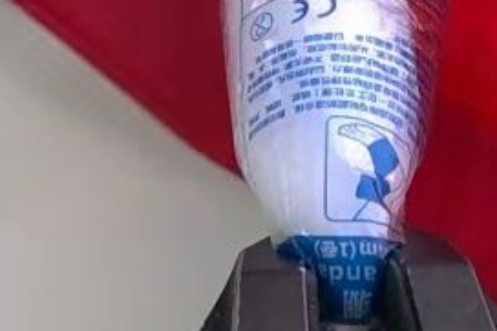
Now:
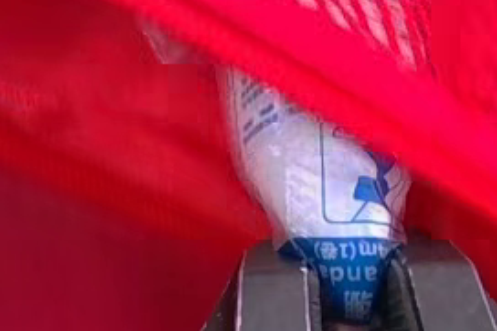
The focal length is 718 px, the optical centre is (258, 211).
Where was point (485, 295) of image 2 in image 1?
on the gripper
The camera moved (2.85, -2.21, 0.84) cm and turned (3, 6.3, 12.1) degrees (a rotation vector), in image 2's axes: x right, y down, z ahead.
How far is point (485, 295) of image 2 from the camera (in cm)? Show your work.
In image 1: it moves with the camera, so can't triangulate
Depth ≈ 7.3 cm
